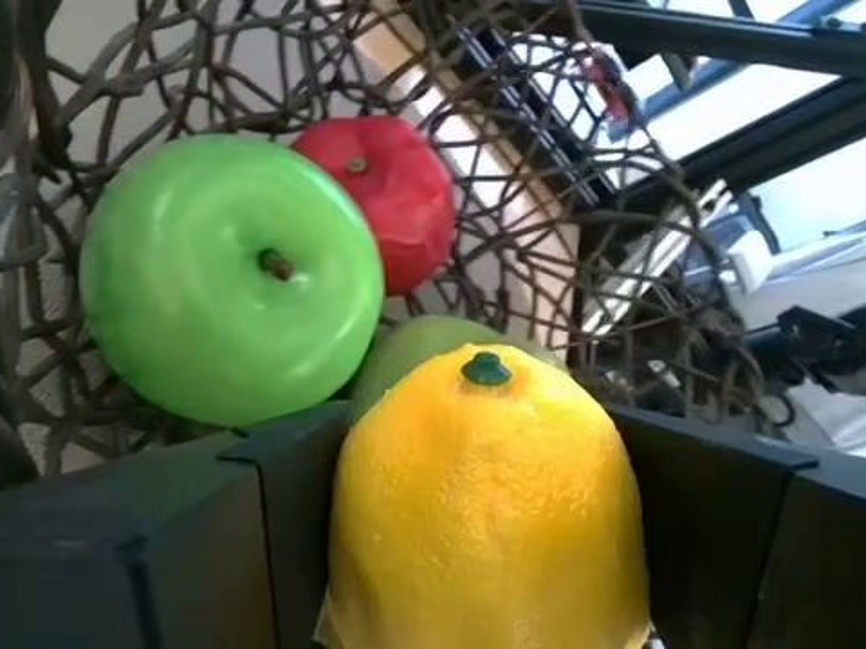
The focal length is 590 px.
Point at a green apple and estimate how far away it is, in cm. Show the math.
Location: (233, 271)
Edge pixels: (83, 244), (377, 317)
Apparent size = sqrt((377 - 83)^2 + (317 - 244)^2) = 303 px
True size: about 7.1 cm
Distance = focal length * true size / apparent size = 590 * 7.1 / 303 = 13.8 cm
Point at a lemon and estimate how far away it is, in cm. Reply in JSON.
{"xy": [489, 543], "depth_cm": 7.3}
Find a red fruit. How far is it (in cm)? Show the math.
Location: (372, 152)
Edge pixels: (345, 119), (439, 264)
Apparent size = sqrt((439 - 345)^2 + (264 - 119)^2) = 173 px
True size: about 6.0 cm
Distance = focal length * true size / apparent size = 590 * 6.0 / 173 = 20.5 cm
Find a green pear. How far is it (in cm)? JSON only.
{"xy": [430, 334], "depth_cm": 19.5}
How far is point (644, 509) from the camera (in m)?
0.084
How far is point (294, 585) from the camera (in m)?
0.072
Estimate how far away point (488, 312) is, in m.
0.316
